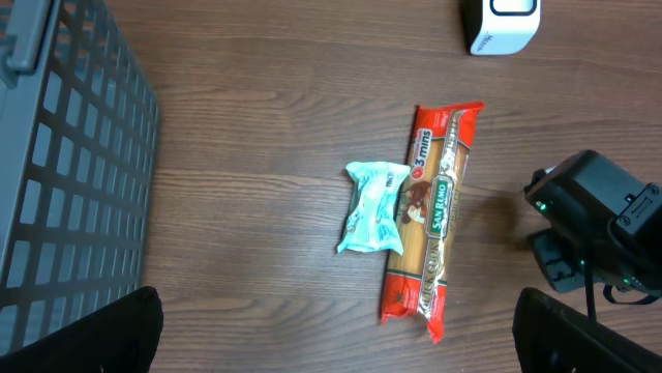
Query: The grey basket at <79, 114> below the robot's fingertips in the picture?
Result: No.
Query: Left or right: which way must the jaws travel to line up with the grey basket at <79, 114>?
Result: The answer is left.
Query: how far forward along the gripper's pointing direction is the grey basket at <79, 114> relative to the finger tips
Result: Approx. 18.1 centimetres.
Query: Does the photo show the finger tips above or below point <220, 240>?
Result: The finger tips appear below point <220, 240> in the photo.
